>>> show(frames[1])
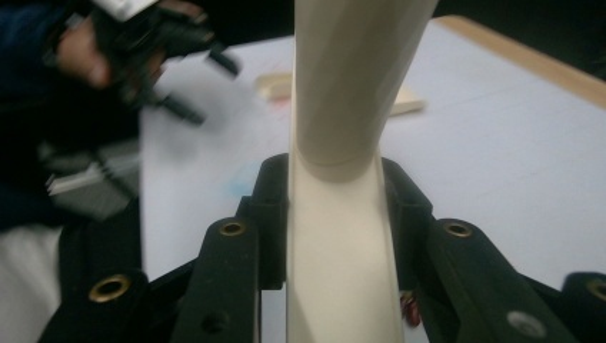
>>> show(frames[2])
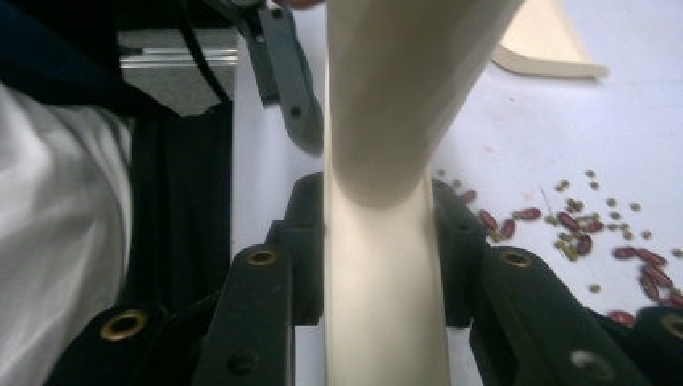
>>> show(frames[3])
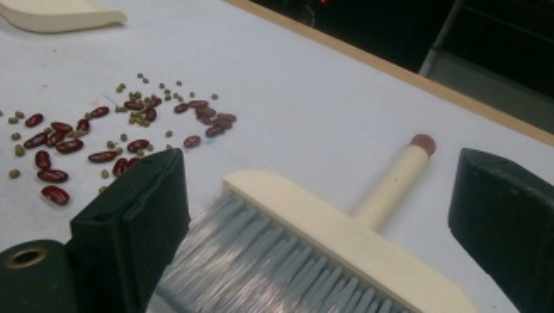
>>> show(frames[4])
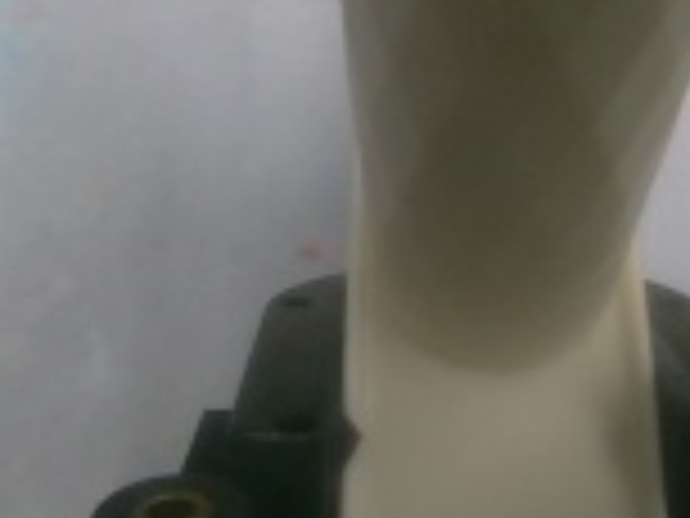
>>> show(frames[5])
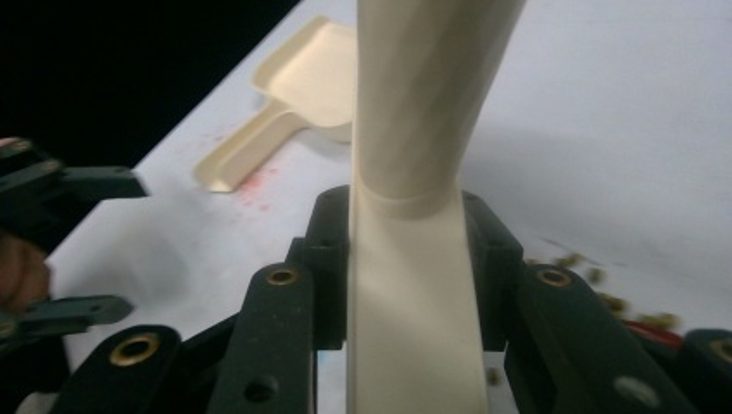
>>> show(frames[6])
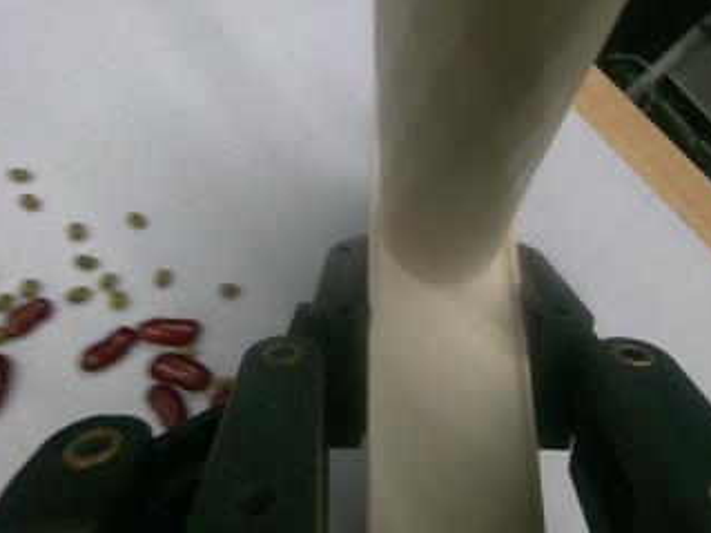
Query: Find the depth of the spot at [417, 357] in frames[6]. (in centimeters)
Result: 8.4 cm
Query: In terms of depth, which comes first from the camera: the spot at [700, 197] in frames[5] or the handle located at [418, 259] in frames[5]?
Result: the handle located at [418, 259] in frames[5]
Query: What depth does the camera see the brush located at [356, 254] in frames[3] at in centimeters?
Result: 19.4 cm
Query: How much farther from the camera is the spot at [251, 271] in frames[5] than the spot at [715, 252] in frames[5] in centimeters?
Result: 9.4 cm
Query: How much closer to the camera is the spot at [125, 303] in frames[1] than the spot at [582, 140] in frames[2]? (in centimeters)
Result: 21.3 cm
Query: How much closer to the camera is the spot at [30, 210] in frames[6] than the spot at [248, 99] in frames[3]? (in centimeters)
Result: 19.5 cm
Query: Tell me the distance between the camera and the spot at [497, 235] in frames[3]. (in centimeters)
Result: 8.0 cm
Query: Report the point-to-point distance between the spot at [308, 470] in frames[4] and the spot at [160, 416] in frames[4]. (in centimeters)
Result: 6.9 cm
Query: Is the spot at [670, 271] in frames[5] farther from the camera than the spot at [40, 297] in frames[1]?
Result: no
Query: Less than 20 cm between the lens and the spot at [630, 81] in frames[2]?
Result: no
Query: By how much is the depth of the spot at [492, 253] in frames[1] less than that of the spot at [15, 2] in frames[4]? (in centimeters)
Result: 11.4 cm
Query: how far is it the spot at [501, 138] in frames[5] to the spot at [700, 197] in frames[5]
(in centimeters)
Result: 8.1 cm
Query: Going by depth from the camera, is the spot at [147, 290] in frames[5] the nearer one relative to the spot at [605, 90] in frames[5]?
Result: no
